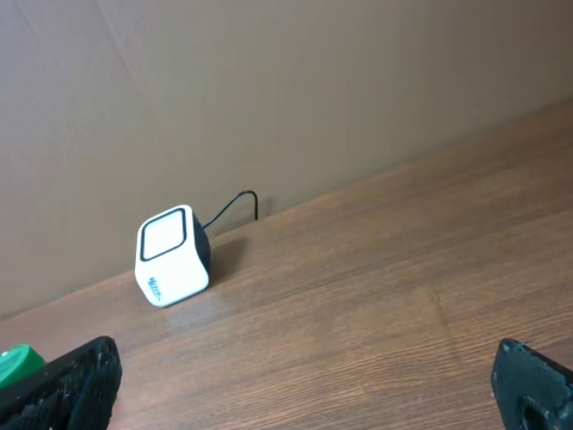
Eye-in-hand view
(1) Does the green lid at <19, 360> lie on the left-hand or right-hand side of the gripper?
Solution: Left
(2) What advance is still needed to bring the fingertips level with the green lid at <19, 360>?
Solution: 20.8 cm
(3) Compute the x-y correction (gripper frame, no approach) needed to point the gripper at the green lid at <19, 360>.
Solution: Left 28.3 cm, down 21.5 cm
